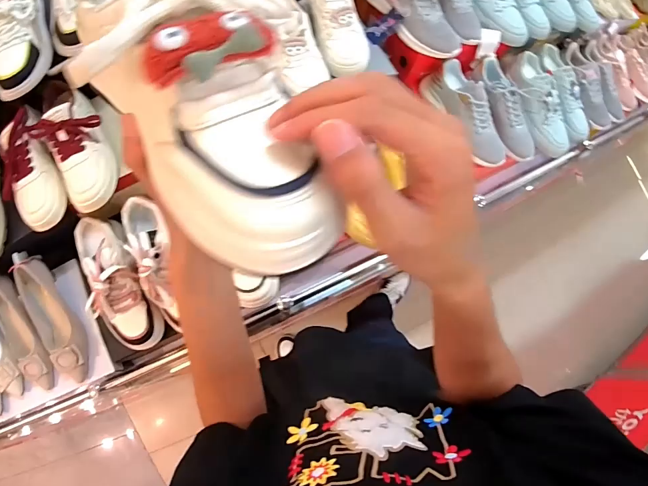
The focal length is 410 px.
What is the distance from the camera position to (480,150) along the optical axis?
2.476 ft

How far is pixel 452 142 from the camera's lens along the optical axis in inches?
6.71

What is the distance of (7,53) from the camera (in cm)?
44.0

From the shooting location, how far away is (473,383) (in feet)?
1.086

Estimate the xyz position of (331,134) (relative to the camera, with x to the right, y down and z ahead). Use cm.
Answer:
(0.3, -4.3, 15.9)

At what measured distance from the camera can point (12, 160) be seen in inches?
18.87

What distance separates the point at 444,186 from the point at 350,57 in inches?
21.99

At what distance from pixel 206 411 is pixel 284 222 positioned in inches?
11.04

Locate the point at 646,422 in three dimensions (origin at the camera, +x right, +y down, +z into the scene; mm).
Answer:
(1045, 591, 932)

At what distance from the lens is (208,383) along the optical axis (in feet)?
1.180

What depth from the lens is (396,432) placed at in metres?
0.320

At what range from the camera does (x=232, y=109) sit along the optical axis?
17.8 centimetres

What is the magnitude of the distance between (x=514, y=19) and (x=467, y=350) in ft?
2.571

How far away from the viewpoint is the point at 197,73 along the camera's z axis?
15.2 cm

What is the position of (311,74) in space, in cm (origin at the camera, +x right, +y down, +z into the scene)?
(-2.1, -27.2, 62.7)
